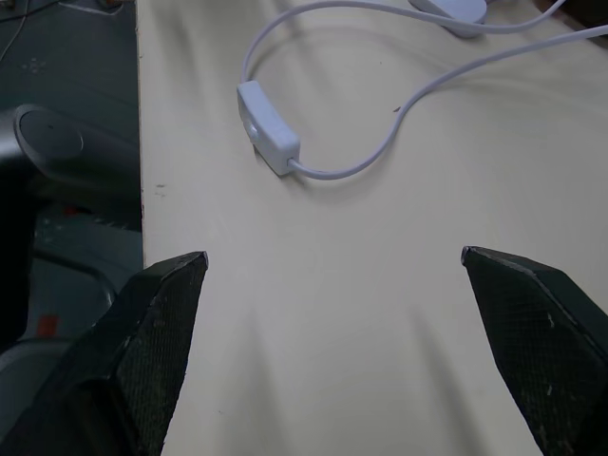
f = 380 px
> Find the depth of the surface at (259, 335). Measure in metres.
about 0.178 metres
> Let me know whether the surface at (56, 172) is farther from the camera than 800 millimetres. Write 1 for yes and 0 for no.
0
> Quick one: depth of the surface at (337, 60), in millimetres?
about 268 millimetres
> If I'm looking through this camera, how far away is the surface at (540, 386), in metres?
about 0.071 metres
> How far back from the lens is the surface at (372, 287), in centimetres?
about 19.2 centimetres
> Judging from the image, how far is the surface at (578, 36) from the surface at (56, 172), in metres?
about 0.449 metres
